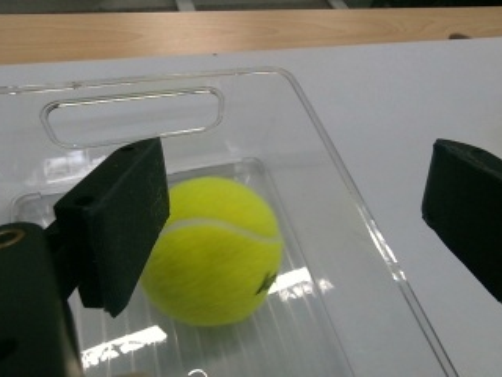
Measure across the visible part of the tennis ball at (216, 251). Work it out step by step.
True size ≈ 6.1 cm
Edges: (193, 323), (239, 183)
Apparent size = sqrt((239 - 193)^2 + (323 - 183)^2) = 147 px
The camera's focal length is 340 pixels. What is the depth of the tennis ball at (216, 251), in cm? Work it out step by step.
Distance from the camera = focal length * true size / apparent size = 340 * 6.1 / 147 = 14.1 cm
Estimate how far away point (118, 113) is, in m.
0.235
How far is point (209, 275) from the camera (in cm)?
13.0
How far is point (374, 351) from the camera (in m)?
0.184
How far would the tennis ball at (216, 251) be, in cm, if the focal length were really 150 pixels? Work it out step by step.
Distance from the camera = focal length * true size / apparent size = 150 * 6.1 / 147 = 6.2 cm
